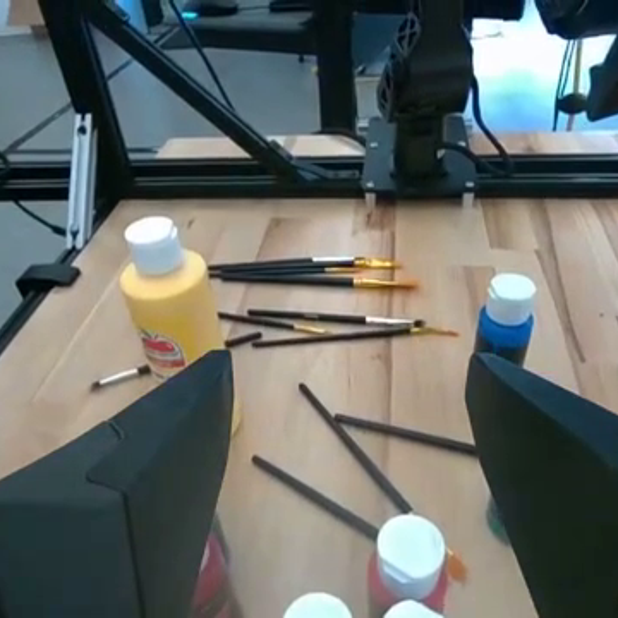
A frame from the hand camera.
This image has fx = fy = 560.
the blue bottle at pixel (507, 320) side-to-side offset relative to the gripper:
11.2cm to the right.
distance, fingertips to the yellow bottle at pixel (163, 277):
21.8cm.
the white cap at pixel (151, 239) forward offset from the fingertips along the tool axis:
19.2cm.
the white cap at pixel (151, 239) offset left or right of the jaws:
9.2cm to the left.
